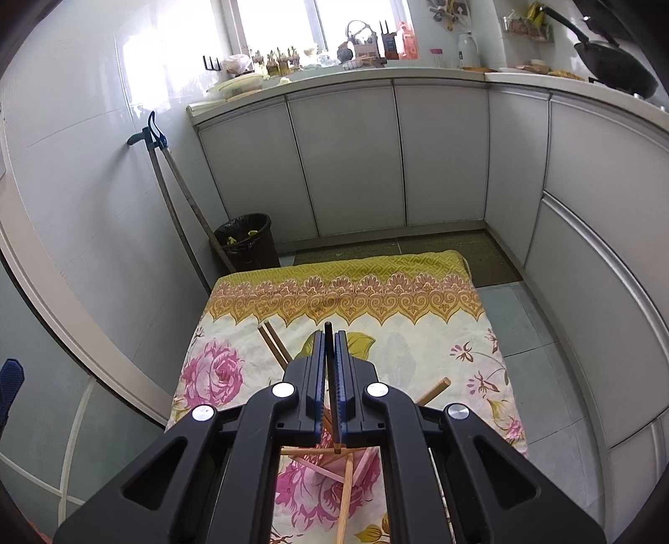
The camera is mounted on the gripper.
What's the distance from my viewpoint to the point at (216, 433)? roughly 6.1 cm
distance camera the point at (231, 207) roughly 109.0 cm
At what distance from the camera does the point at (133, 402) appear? roughly 36.6 cm
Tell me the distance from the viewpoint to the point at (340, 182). roughly 101.2 cm
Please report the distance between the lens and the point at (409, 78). roughly 71.2 cm
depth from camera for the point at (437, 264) roughly 54.8 cm
